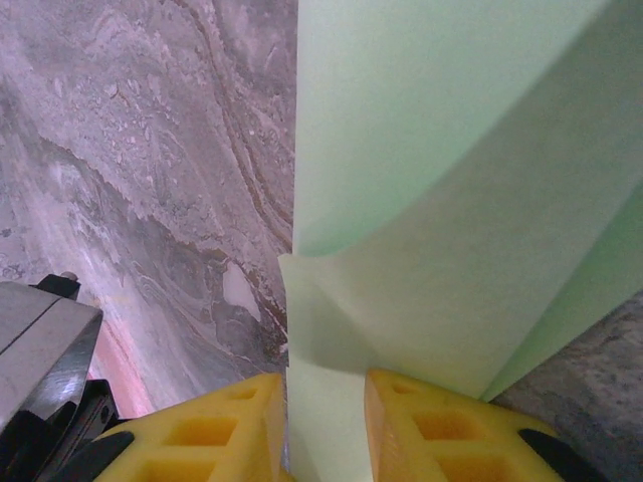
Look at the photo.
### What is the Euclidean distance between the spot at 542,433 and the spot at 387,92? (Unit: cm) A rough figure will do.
I get 6 cm.

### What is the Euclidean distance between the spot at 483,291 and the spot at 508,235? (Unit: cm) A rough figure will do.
I get 1 cm.

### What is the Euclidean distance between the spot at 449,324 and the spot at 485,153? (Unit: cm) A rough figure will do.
I get 3 cm.

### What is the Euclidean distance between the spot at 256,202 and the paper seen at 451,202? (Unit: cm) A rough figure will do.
I get 6 cm.

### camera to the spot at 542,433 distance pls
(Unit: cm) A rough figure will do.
About 6 cm.

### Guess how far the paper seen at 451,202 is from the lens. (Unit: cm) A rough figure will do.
7 cm.

